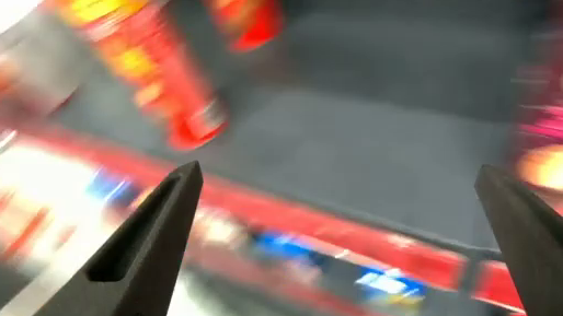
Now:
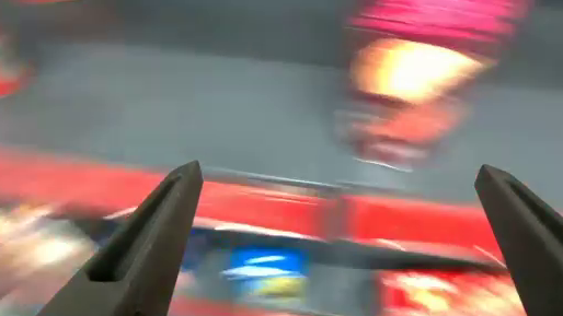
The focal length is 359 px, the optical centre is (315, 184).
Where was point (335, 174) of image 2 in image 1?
[472, 235]
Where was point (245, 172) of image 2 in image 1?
[390, 222]
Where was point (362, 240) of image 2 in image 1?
[491, 297]
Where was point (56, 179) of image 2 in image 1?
[244, 207]
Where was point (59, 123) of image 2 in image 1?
[248, 161]
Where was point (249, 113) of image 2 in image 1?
[396, 165]
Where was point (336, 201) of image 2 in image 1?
[470, 262]
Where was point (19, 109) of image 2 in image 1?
[221, 148]
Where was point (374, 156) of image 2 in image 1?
hidden
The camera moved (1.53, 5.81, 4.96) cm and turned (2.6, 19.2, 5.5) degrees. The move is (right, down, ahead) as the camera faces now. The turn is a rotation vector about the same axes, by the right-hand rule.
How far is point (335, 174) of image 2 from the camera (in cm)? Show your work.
In image 1: (472, 235)
Lens distortion: small
Without the rotation = (472, 235) rotated by (-2.6, -19.2, -5.5) degrees = (348, 238)
Parallax in y = 238 - 174 = 64 px
Pixels from centre = 238 - 184 = 54 px
Depth = (focal length × move down - pixels from centre × move ahead) / parallax = (359 × 5.81 - 54 × 4.96) / 64 = (2085.79 - 267.84) / 64 = 1817.95 / 64 = 28.4 cm
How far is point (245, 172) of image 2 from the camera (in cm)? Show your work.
In image 1: (390, 222)
Lens distortion: small
Without the rotation = (390, 222) rotated by (-2.6, -19.2, -5.5) degrees = (273, 236)
Parallax in y = 236 - 172 = 64 px
Pixels from centre = 236 - 184 = 52 px
Depth = (focal length × move down - pixels from centre × move ahead) / parallax = (359 × 5.81 - 52 × 4.96) / 64 = (2085.79 - 257.92) / 64 = 1827.87 / 64 = 28.6 cm
